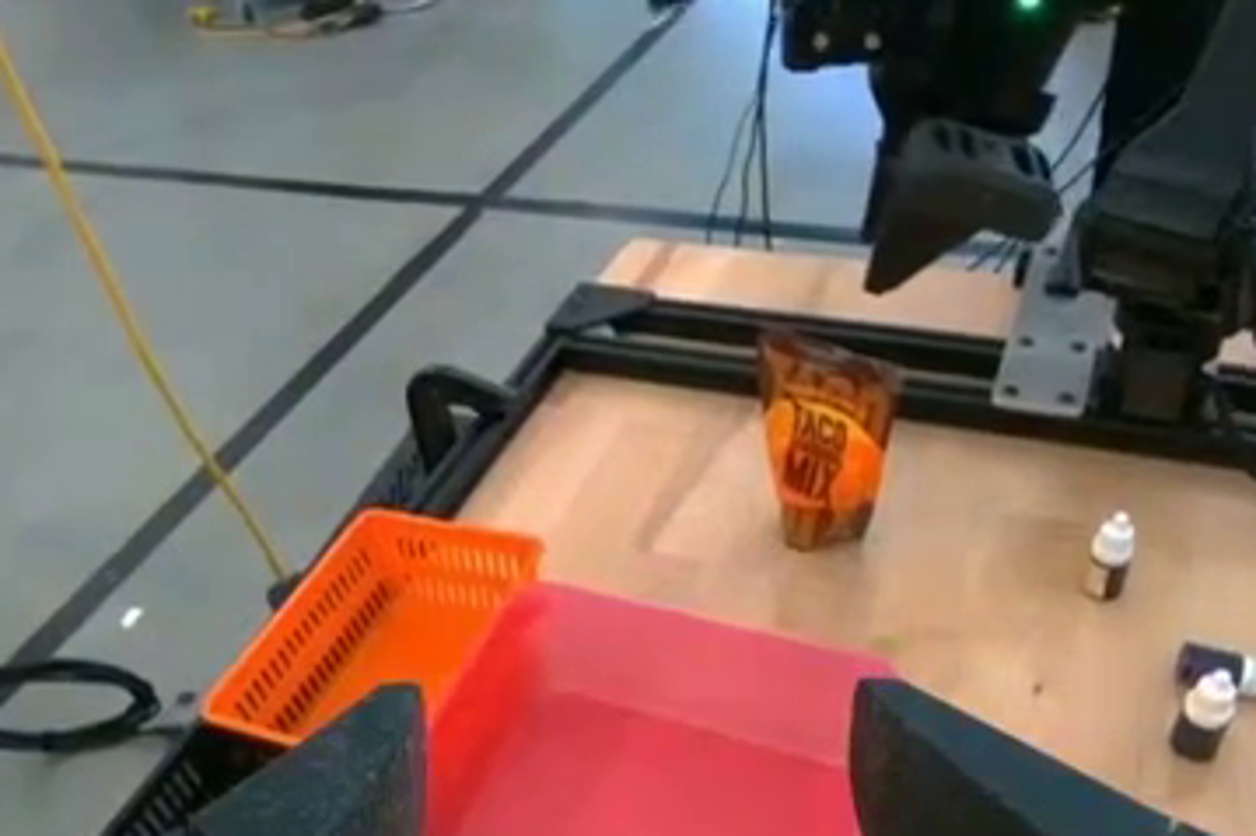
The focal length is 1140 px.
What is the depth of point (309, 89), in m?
3.708
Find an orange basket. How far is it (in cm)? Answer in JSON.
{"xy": [383, 620], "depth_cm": 61.6}
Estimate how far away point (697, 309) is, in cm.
78.8
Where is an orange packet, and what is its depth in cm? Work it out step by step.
Pixel: (823, 386)
Edges: (829, 344), (829, 543)
Size in the image = 543 - 344 = 199 px
True size ≈ 10.8 cm
Depth = focal length × true size / size in the image = 1140 × 10.8 / 199 = 61.9 cm
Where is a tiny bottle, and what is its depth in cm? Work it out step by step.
Pixel: (1212, 701)
Edges: (1190, 756), (1221, 674)
Size in the image = √((1221 - 1190)² + (756 - 674)²) = 88 px
True size ≈ 3.8 cm
Depth = focal length × true size / size in the image = 1140 × 3.8 / 88 = 49.2 cm
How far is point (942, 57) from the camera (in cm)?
42.3
